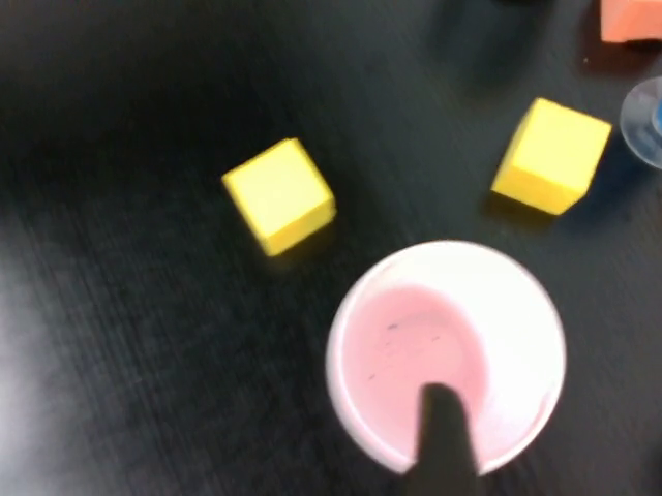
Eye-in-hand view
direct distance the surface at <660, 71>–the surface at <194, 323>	0.316m
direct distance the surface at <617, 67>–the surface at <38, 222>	0.358m
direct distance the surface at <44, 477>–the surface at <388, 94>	0.292m
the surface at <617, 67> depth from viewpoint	0.381m
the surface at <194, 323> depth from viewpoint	0.354m
